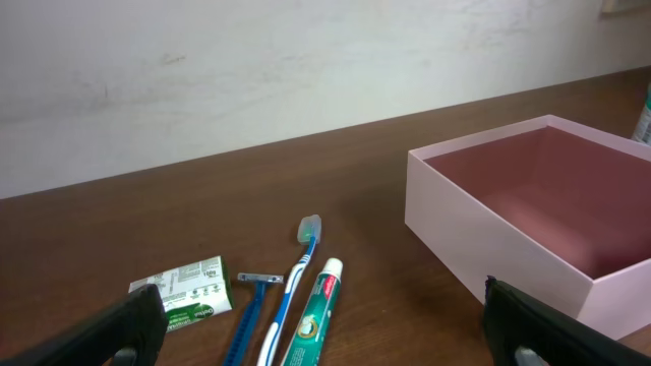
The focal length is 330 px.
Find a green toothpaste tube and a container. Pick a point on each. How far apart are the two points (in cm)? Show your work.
Green toothpaste tube: at (308, 344), depth ≈ 24.8 cm
Container: at (527, 212), depth ≈ 37.9 cm
Offset in the image plane ≈ 26.1 cm
Depth offset = 37.9 − 24.8 = 13.1 cm
Total distance = √(offset in the image plane² + depth offset²) = √(26.1² + 13.1²) = 29.2 cm
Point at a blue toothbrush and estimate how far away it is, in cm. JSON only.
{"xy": [310, 223], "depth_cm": 37.7}
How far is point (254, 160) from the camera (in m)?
0.570
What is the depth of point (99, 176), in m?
0.562
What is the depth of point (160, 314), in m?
0.093
